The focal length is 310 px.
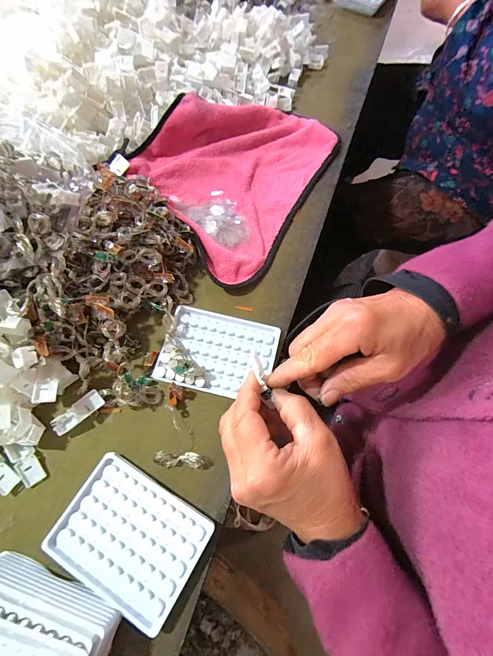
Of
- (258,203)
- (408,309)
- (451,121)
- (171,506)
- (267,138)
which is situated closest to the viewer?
(408,309)

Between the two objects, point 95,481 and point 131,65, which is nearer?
point 95,481

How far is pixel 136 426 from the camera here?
33.7cm

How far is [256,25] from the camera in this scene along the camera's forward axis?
1.753ft

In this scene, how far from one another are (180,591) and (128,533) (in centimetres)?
6.8

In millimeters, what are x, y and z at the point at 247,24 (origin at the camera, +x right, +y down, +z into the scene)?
(1, -516, 528)

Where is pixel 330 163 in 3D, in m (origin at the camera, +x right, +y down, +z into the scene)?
(0.134, -0.262, 0.492)

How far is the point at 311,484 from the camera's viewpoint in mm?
203

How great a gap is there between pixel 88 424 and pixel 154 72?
50.8 centimetres

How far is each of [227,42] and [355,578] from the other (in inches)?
29.03

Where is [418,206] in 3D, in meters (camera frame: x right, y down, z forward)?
(0.377, -0.265, 0.668)

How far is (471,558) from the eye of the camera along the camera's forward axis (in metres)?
0.176

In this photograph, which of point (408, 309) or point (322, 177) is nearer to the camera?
point (408, 309)

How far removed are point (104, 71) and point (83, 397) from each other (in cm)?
44.3

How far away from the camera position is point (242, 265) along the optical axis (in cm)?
40.4

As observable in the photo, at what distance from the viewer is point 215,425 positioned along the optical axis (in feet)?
1.109

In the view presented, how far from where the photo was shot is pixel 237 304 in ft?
1.286

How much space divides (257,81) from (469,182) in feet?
1.550

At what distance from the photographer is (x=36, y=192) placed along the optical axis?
32.0 centimetres

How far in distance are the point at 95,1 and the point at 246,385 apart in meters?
0.652

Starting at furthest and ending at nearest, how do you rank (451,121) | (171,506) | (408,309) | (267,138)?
1. (451,121)
2. (267,138)
3. (171,506)
4. (408,309)

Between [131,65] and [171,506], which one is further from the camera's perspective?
[131,65]

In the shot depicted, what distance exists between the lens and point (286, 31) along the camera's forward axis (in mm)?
552
